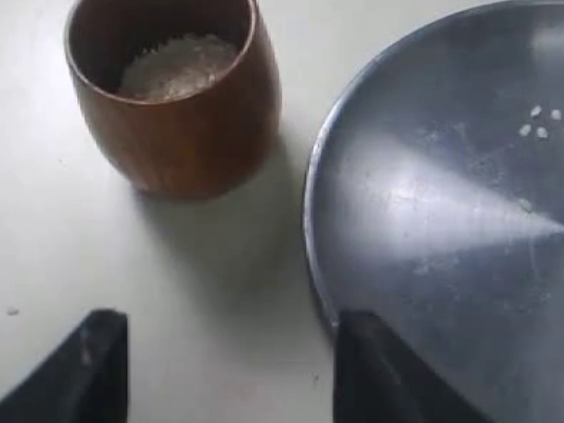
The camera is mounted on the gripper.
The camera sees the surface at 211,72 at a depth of 26 centimeters.
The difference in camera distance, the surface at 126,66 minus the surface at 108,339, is 17 centimeters.
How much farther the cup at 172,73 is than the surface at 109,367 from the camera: 17 centimeters.
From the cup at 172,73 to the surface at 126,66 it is 2 centimeters.
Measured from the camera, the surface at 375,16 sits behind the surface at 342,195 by 5 centimeters.
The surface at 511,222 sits 28 centimeters from the camera.
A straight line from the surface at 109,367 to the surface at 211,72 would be 18 centimeters long.
